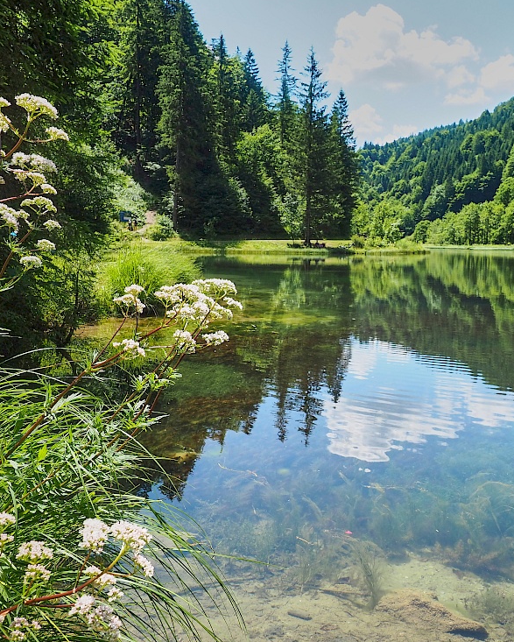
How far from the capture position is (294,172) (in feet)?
153

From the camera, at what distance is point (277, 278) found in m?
21.4

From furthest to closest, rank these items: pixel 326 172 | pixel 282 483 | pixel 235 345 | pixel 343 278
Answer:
1. pixel 326 172
2. pixel 343 278
3. pixel 235 345
4. pixel 282 483

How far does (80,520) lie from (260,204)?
5149 cm

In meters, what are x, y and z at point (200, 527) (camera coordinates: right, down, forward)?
(-0.36, 1.32, 3.26)

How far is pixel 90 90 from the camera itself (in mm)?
7043

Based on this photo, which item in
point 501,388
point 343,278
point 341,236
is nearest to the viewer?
point 501,388

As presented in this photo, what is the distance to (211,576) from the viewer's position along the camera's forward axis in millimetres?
3074

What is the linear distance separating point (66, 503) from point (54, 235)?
16.1ft

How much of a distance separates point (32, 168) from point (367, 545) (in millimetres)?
3140

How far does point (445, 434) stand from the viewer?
538 cm

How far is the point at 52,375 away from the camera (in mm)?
5743

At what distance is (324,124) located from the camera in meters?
45.8

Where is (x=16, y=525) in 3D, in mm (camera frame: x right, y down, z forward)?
(-793, 675, 1675)

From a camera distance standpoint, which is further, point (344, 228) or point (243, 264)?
point (344, 228)

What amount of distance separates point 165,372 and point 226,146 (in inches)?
2163

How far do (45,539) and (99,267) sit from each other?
9421 mm

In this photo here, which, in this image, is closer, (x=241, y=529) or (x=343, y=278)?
(x=241, y=529)

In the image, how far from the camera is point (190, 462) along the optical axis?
4545 mm

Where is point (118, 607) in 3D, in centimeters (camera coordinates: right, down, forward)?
(-55, 115, 204)

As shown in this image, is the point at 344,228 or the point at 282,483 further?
the point at 344,228

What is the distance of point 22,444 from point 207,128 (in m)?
48.5

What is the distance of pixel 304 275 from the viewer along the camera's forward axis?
23504 millimetres
